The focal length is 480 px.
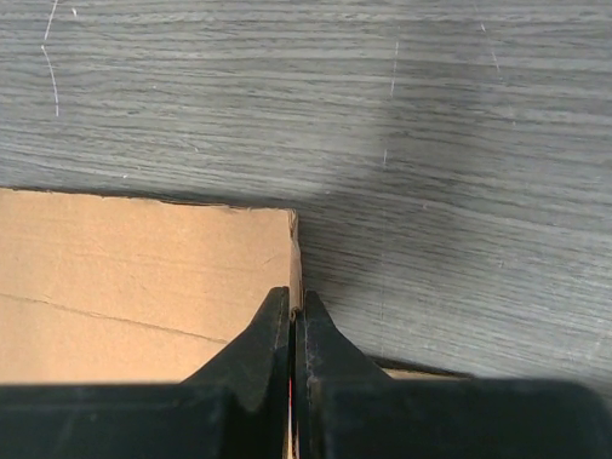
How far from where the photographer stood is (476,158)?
0.147 m

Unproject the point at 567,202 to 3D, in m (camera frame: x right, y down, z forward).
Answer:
(0.077, -0.008, 0.141)

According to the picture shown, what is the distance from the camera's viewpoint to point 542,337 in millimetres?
155

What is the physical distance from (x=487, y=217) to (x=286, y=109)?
0.248ft

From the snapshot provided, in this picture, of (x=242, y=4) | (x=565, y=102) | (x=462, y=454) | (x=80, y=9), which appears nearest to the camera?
(x=462, y=454)

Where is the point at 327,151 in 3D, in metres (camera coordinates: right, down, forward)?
(0.007, -0.026, 0.164)

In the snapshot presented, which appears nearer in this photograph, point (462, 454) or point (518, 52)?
point (462, 454)

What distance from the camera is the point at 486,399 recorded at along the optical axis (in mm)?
33

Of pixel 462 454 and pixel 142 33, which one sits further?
pixel 142 33

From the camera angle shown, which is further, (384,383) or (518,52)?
(518,52)

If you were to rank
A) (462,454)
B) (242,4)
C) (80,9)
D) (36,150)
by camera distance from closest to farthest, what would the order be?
(462,454), (242,4), (80,9), (36,150)

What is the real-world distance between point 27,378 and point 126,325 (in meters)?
0.089

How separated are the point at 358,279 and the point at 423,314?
0.085ft

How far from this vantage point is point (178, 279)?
0.660 feet

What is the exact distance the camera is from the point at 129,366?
22.6cm

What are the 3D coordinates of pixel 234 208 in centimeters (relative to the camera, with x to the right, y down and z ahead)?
(-2.7, -0.8, 18.2)

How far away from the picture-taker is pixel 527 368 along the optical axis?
160 millimetres

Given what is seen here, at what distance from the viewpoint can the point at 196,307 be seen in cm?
20.1

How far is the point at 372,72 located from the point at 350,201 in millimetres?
43

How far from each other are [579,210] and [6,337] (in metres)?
0.280

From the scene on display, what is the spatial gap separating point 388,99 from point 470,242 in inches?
2.09

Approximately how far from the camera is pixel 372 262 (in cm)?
16.9

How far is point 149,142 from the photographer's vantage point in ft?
0.626
